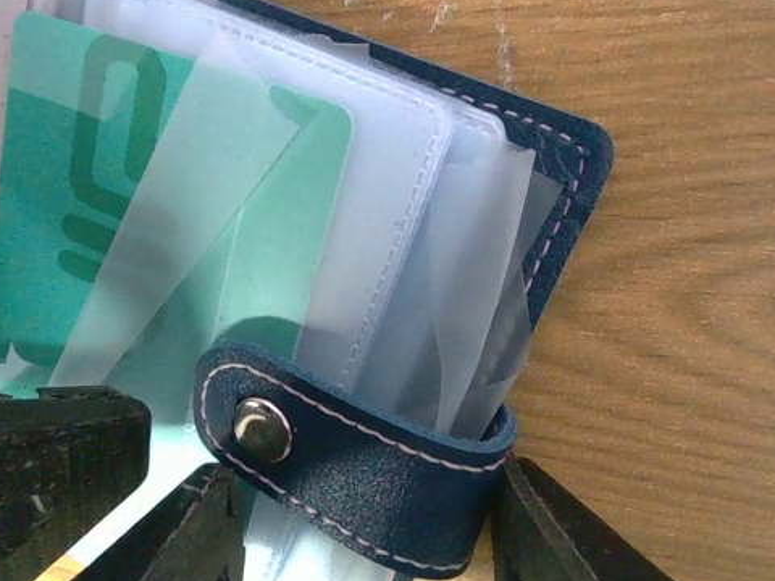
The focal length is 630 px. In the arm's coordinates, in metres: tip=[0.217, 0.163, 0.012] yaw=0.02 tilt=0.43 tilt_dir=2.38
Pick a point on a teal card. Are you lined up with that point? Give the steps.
Teal card: pixel (170, 181)
Going straight down, the gripper lands at: (367, 497)
Error right in the image ≈ -0.027 m
Error up in the image ≈ 0.048 m
Image right, in the arm's axes = (cos(yaw), sin(yaw)) = (cos(0.02), sin(0.02)) = (1.000, 0.020)
Image up, in the arm's axes = (-sin(yaw), cos(yaw)) = (-0.020, 1.000)
Move = error right × image right + error up × image up = -0.027 × (1.000, 0.020) + 0.048 × (-0.020, 1.000) = (-0.028, 0.047) m
Target = tip + move = (0.217, 0.163) + (-0.028, 0.047) = (0.189, 0.210) m
Distance to move = √((-0.028)² + 0.047²) = 0.055 m
Lined up (within 0.02 m)? 0.055 ≥ 0.02, so no
